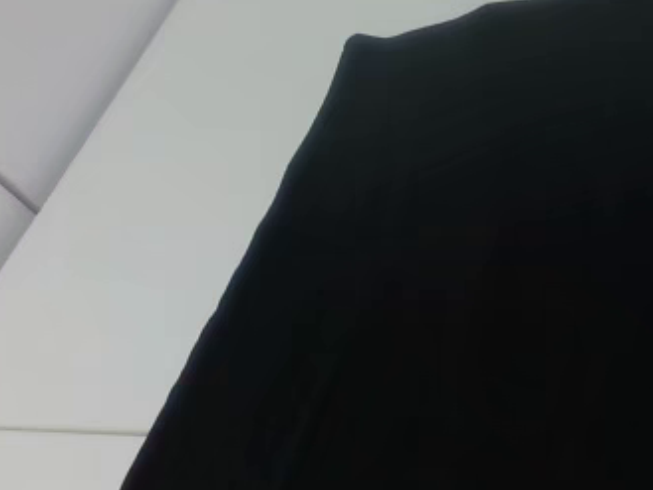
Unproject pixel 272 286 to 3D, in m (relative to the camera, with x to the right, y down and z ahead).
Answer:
(-0.029, 0.022, 0.653)

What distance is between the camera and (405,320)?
1.873 feet

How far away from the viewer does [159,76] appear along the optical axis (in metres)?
0.924

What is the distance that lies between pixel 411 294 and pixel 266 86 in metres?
0.282

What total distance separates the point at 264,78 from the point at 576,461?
17.16 inches

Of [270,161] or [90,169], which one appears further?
[90,169]

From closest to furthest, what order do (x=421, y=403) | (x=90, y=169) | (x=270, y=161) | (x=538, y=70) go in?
(x=421, y=403), (x=538, y=70), (x=270, y=161), (x=90, y=169)

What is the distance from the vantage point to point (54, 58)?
0.919 meters

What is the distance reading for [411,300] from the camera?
578mm

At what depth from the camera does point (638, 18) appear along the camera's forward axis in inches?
24.09

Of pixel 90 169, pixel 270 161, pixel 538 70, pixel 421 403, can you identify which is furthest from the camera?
pixel 90 169

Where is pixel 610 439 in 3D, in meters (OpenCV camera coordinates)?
(0.108, 0.074, 0.456)

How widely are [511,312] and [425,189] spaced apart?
11.6 centimetres

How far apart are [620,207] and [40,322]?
1.340ft

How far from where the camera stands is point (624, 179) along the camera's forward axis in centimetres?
54.2

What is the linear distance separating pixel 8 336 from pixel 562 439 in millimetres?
442

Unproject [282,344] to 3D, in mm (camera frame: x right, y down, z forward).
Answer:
(-22, 50, 617)

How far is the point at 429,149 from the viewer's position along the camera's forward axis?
0.647 m

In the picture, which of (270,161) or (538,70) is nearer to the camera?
(538,70)

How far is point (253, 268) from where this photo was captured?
676 mm

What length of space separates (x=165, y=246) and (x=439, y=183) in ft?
0.685

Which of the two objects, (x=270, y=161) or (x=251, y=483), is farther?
(x=270, y=161)

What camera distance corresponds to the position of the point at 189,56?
0.918 m
